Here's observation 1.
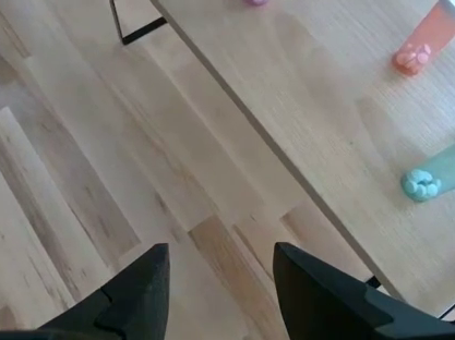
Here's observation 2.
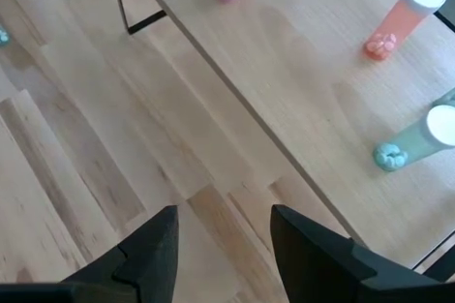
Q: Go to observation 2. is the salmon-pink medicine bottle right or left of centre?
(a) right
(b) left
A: (a) right
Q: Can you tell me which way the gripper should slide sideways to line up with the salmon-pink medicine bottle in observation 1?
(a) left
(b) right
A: (b) right
